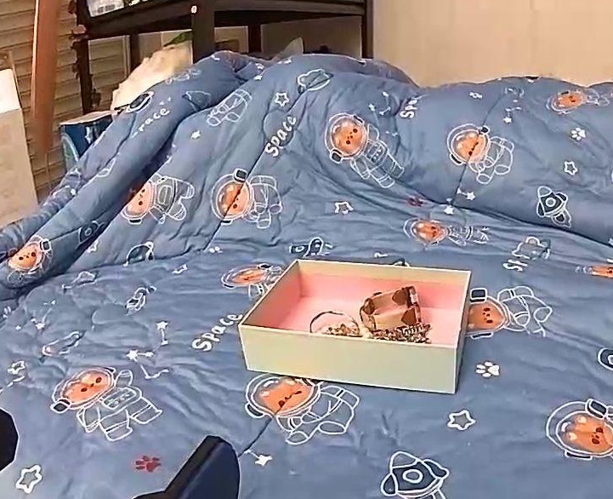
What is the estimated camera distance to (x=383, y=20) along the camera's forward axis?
5.352 feet

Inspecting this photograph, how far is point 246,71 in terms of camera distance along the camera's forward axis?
112.0cm

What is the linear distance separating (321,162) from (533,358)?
0.469 m

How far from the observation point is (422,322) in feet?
1.756

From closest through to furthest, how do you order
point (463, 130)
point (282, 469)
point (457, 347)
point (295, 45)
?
point (282, 469)
point (457, 347)
point (463, 130)
point (295, 45)

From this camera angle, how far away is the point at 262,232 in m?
0.772

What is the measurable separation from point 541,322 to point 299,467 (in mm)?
293

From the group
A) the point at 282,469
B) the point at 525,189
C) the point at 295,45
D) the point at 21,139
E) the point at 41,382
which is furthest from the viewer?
the point at 295,45

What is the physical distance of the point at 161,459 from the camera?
37.8cm

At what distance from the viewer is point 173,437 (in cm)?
40.5

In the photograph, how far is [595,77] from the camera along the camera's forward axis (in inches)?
51.75

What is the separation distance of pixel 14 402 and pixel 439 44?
1.533 m

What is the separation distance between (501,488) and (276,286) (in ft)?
1.032

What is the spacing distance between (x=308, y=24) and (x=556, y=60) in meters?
0.865

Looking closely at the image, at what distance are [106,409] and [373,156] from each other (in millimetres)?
533

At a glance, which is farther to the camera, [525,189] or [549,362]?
[525,189]

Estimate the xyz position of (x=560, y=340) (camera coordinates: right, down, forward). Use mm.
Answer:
(247, 89, 464)

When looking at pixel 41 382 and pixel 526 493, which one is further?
pixel 41 382

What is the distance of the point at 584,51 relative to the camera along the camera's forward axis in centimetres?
130.6

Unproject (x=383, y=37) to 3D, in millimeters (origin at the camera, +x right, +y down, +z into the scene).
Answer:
(226, -714, 1657)

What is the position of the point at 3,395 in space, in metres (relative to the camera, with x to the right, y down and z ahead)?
(-0.327, 0.138, 0.466)

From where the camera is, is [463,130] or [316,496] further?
[463,130]

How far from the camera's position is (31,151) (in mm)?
1014
